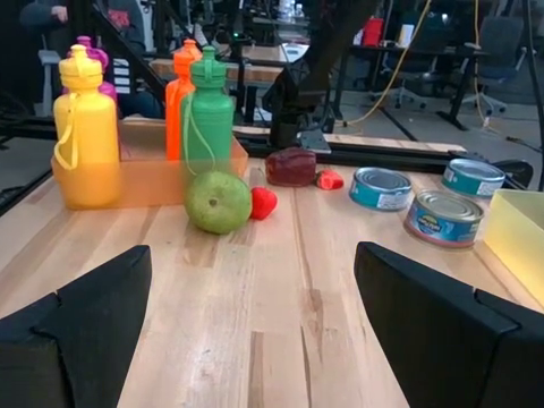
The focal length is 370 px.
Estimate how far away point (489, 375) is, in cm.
6.0
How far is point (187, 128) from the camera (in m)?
0.50
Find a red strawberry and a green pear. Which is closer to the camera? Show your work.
Red strawberry: pixel (263, 196), depth ≈ 48.2 cm
Green pear: pixel (218, 200), depth ≈ 41.4 cm
Compare the depths: 41.4 < 48.2
Answer: green pear
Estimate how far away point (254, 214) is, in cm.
48.4
